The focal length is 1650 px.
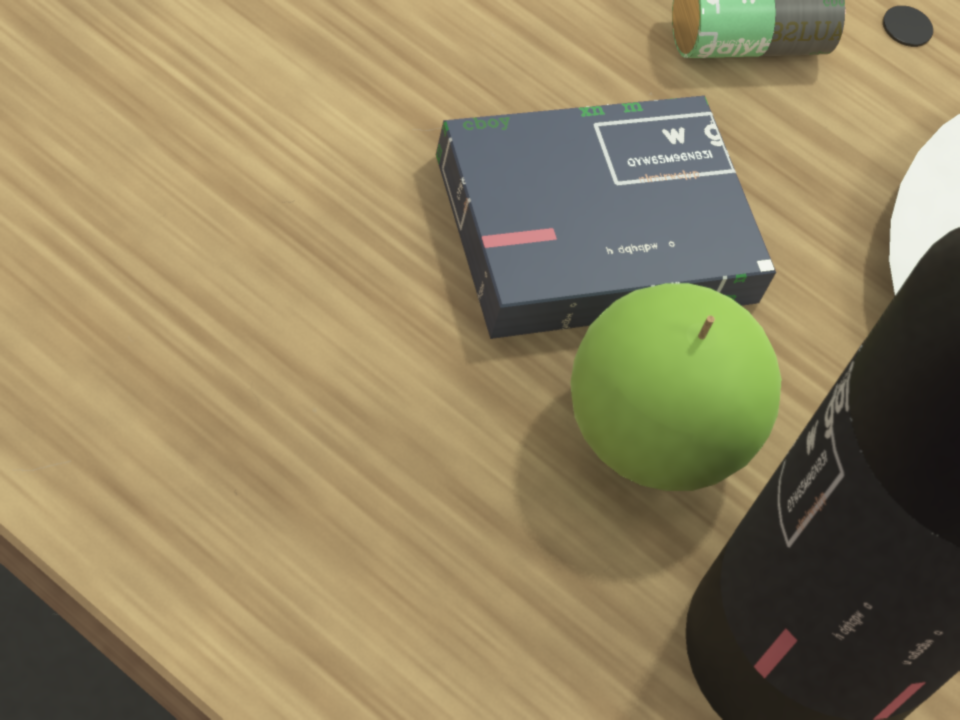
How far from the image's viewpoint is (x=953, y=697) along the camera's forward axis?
21.10 inches

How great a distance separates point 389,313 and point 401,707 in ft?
0.470

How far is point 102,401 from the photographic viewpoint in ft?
1.775

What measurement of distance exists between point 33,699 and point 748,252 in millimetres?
1030

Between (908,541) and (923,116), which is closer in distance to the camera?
(908,541)

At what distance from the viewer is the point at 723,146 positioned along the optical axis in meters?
0.614

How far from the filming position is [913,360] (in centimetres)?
37.1

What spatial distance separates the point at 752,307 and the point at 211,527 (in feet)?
0.704

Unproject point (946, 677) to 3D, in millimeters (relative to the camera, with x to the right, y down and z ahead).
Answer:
(131, 89, 464)

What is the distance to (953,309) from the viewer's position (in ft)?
1.193

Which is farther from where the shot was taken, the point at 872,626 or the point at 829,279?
the point at 829,279

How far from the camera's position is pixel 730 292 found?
0.593 m

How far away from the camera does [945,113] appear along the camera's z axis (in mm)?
672

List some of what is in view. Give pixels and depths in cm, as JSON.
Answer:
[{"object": "coin", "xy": [907, 26], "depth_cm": 69.2}]

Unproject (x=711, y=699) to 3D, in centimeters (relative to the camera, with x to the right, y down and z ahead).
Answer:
(7.3, 10.7, 51.8)

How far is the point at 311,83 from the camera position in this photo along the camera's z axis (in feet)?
2.053

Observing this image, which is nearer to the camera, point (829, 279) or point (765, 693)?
point (765, 693)

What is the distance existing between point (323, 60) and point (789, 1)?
0.602 feet
